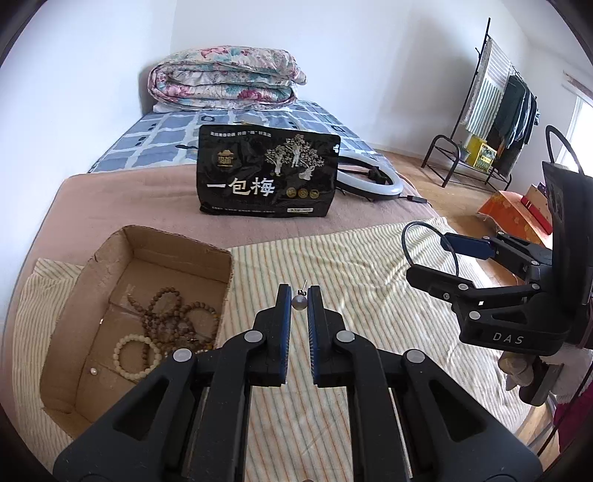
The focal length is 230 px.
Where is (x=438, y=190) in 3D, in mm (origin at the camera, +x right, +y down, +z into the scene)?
(1106, -343, 1530)

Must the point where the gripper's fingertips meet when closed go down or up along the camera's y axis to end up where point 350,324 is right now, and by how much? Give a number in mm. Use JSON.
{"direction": "down", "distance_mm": 82}

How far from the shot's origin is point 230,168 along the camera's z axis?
1.127 ft

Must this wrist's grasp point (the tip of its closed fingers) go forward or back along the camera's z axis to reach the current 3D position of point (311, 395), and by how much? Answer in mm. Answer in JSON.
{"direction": "forward", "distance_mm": 70}

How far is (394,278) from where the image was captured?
346 mm

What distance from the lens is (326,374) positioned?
6.6 centimetres

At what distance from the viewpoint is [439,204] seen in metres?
1.354

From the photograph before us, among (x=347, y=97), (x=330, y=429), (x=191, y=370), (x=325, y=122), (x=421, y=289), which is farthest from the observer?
(x=347, y=97)

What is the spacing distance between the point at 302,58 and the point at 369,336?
159.7 centimetres

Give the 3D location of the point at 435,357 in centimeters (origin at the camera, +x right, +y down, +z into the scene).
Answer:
(19.8, 17.7, 25.0)

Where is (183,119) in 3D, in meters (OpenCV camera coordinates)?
(-0.461, -0.463, 0.760)

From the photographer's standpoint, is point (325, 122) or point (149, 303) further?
point (325, 122)

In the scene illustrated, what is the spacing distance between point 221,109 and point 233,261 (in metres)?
0.956

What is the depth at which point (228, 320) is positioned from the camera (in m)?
0.249

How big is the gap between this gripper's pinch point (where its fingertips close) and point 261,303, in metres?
0.160

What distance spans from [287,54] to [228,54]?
274mm

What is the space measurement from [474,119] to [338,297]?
2.032 metres

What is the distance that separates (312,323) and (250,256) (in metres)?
0.247

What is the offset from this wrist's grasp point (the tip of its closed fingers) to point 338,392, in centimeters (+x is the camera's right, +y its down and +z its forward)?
(4.6, 14.1, 7.6)

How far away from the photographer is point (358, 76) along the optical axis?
1355mm

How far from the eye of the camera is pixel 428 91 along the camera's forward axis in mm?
1487

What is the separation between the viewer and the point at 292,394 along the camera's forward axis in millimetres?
199

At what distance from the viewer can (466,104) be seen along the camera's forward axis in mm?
1258

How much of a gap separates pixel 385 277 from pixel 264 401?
0.254 meters

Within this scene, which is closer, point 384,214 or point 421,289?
point 421,289

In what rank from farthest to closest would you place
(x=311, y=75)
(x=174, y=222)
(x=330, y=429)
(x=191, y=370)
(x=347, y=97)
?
(x=347, y=97)
(x=311, y=75)
(x=174, y=222)
(x=330, y=429)
(x=191, y=370)

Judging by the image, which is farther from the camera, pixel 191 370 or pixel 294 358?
pixel 294 358
